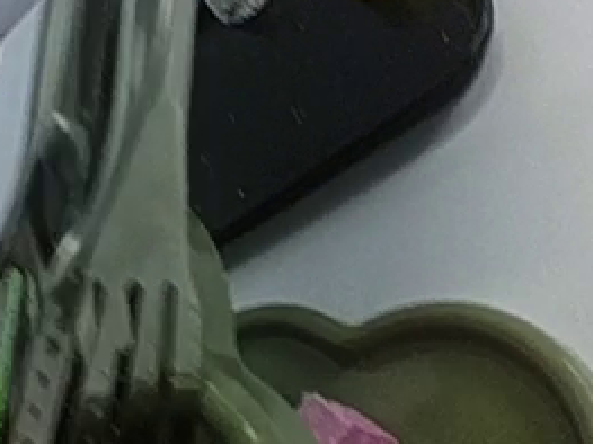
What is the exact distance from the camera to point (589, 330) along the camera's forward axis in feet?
0.845

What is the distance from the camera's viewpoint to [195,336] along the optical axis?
0.154 metres

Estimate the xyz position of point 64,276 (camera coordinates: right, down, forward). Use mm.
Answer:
(-43, 10, 138)

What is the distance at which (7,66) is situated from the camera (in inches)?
30.82

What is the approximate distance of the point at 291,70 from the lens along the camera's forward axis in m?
0.431

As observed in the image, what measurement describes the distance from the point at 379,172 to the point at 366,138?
0.023m

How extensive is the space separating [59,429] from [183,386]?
27 mm

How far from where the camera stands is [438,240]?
0.318 metres

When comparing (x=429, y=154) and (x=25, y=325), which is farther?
(x=429, y=154)

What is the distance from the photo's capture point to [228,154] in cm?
44.1

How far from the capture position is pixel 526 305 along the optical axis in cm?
27.9

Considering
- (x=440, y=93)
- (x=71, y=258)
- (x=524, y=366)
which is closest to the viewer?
(x=71, y=258)

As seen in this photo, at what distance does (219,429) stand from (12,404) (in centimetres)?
4.3

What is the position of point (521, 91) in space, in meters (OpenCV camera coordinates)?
(0.097, -0.055, 0.318)

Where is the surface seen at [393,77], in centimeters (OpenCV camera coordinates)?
(4.8, -7.0, 37.1)

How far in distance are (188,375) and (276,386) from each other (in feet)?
0.626

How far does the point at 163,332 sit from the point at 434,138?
0.720 feet

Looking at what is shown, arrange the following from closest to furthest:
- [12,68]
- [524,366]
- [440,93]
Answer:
[524,366] → [440,93] → [12,68]

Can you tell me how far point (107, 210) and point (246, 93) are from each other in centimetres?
32.2

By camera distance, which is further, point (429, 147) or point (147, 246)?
point (429, 147)

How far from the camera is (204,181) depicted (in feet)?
1.460

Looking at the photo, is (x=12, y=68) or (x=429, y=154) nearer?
(x=429, y=154)

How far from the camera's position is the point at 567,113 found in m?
0.298
